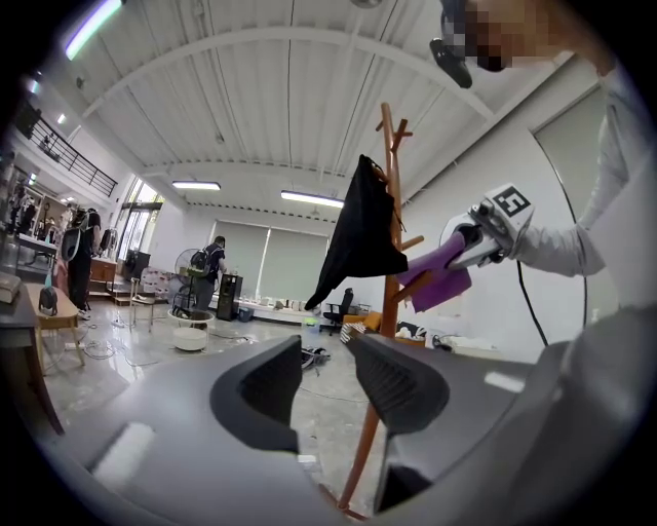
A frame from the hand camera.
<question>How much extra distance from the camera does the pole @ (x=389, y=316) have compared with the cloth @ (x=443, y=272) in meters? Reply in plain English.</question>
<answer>The pole @ (x=389, y=316) is farther from the camera than the cloth @ (x=443, y=272) by 0.06 m.</answer>
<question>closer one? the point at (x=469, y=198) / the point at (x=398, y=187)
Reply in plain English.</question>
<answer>Between the point at (x=469, y=198) and the point at (x=398, y=187), the one that comes first in depth is the point at (x=398, y=187).</answer>
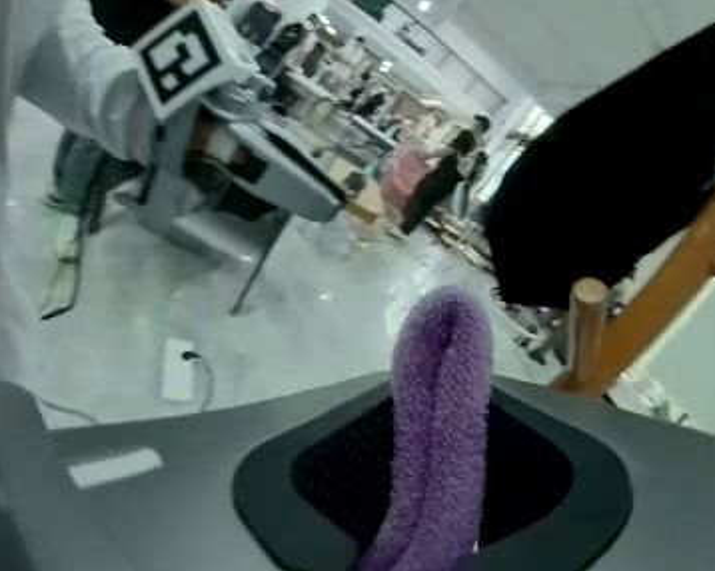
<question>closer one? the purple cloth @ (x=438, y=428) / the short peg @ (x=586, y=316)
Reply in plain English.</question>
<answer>Between the purple cloth @ (x=438, y=428) and the short peg @ (x=586, y=316), the one that comes first in depth is the purple cloth.</answer>
